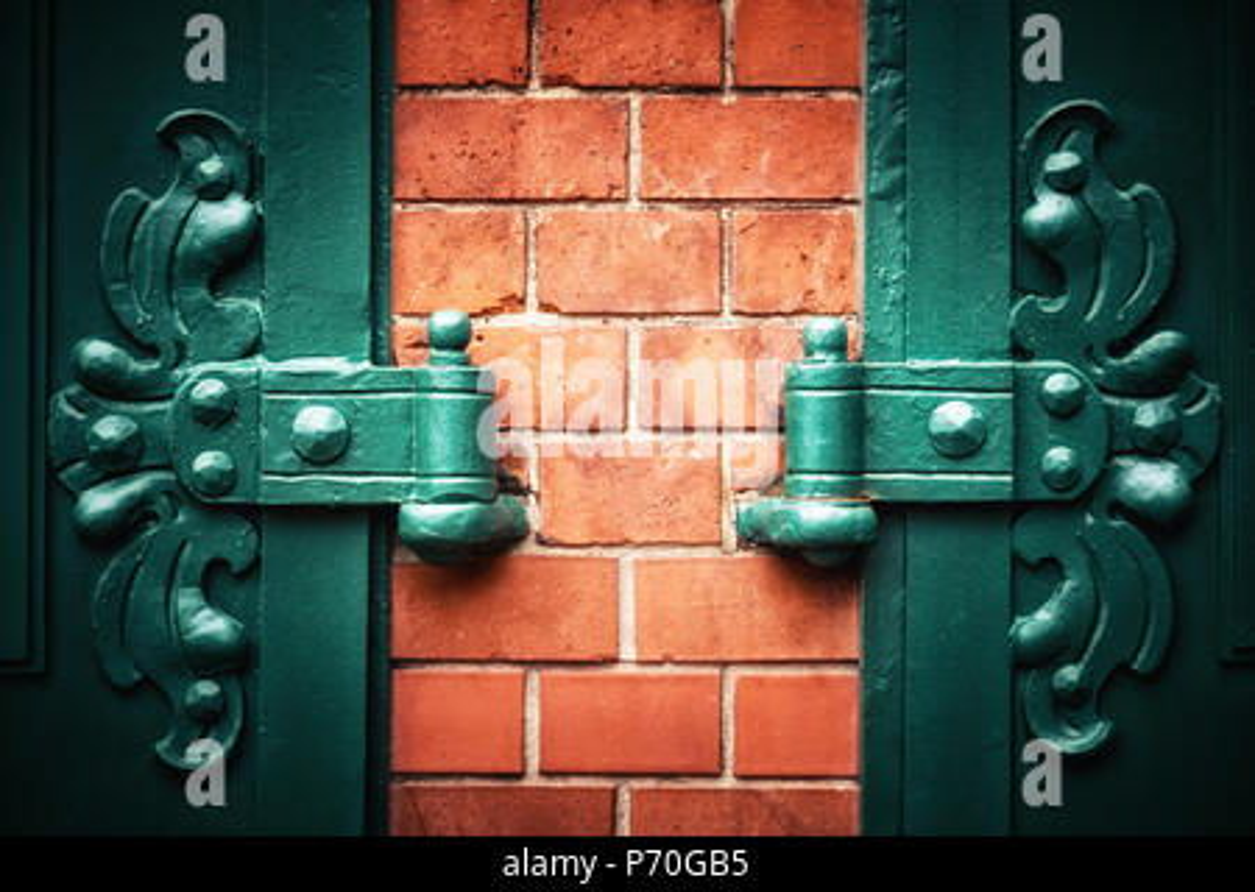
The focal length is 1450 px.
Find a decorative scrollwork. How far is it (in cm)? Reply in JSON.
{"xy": [135, 436], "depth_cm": 105.1}
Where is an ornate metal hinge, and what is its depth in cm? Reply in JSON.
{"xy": [241, 436], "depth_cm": 104.5}
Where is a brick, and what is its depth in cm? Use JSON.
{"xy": [542, 372], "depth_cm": 105.3}
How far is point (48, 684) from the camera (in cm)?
106.7
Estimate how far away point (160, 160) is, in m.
1.070
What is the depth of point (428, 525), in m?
1.007
